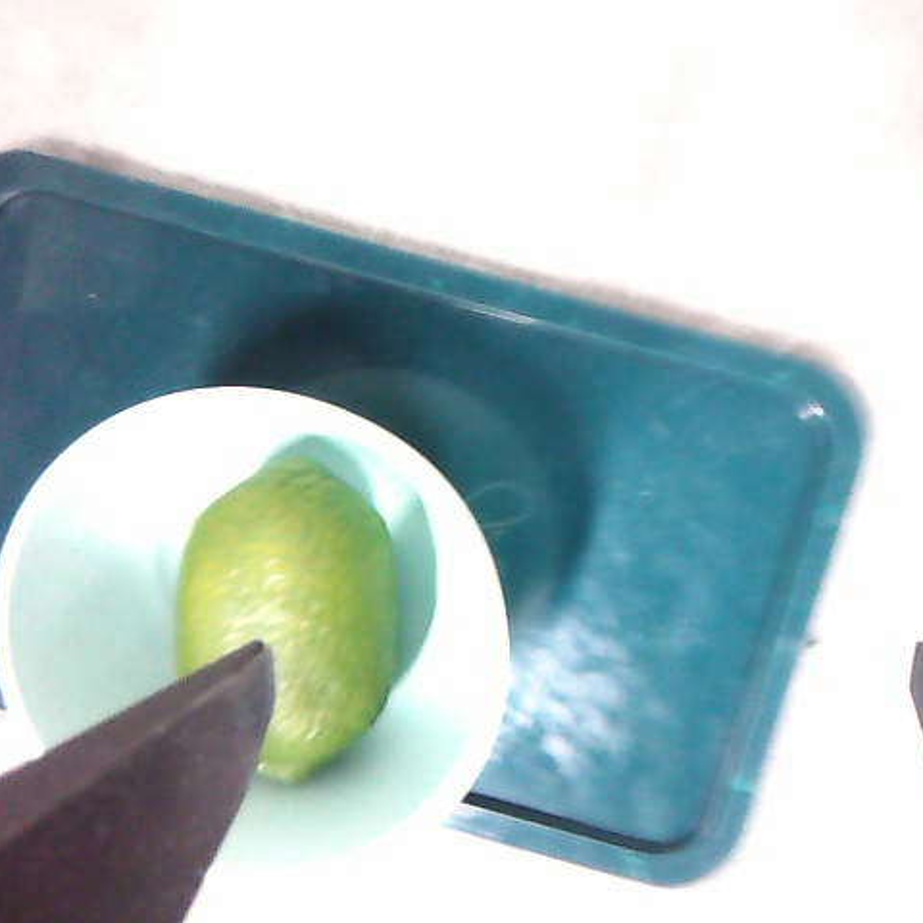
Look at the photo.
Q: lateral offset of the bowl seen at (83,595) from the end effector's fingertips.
12.5 centimeters left

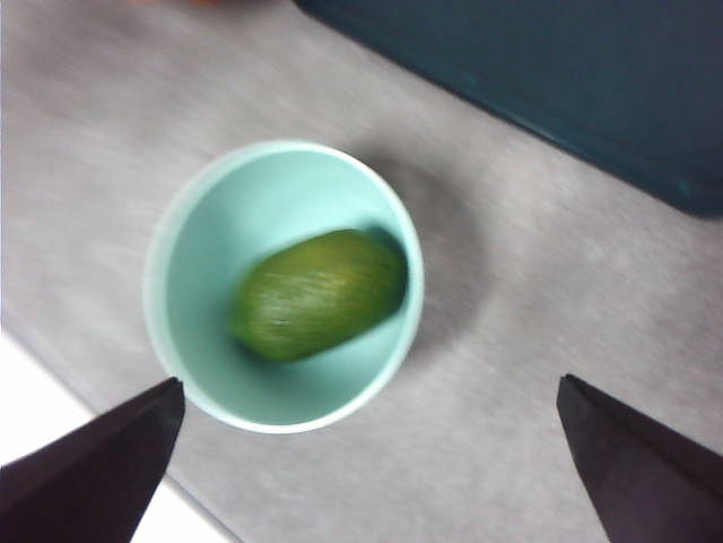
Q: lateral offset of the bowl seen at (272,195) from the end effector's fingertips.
4.7 centimeters left

